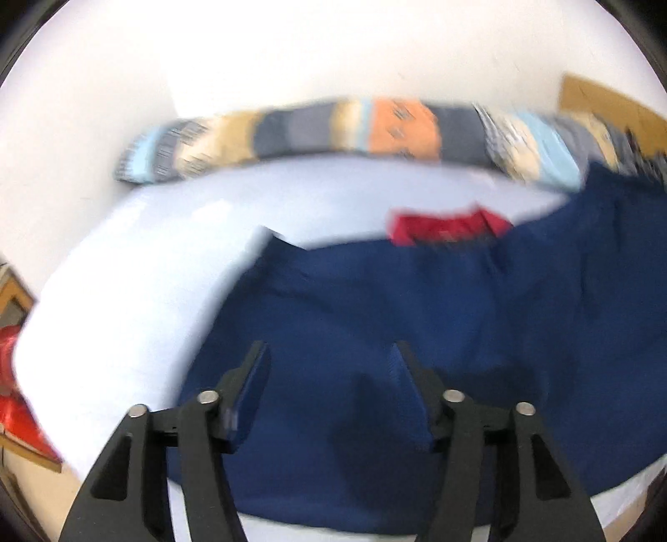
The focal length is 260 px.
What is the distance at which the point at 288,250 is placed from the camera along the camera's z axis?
12.40 inches

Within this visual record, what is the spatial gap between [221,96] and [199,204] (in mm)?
817

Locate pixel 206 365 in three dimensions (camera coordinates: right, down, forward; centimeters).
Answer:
(-11.1, 7.5, 19.8)

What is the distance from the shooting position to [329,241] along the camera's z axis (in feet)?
1.230

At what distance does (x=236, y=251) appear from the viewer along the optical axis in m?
0.382

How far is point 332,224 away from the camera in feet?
1.320

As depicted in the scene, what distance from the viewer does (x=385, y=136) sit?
0.529m

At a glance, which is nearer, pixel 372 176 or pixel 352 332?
pixel 352 332

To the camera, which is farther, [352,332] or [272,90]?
[272,90]

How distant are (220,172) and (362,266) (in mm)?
583

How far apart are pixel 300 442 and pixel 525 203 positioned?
23.00 inches

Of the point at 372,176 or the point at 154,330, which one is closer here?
the point at 154,330

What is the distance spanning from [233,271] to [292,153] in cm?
41.9

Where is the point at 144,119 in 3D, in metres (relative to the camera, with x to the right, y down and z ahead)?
(-0.838, -0.711, 0.742)

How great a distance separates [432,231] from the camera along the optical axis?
12.99 inches

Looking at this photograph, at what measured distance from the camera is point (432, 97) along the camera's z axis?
0.843 meters

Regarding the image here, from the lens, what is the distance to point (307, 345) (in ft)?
0.778

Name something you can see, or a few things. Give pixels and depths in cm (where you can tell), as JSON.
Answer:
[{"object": "red cloth", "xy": [446, 225], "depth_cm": 34.2}, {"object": "long patchwork pillow", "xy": [375, 134], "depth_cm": 53.3}, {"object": "large navy blue garment", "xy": [417, 317]}]
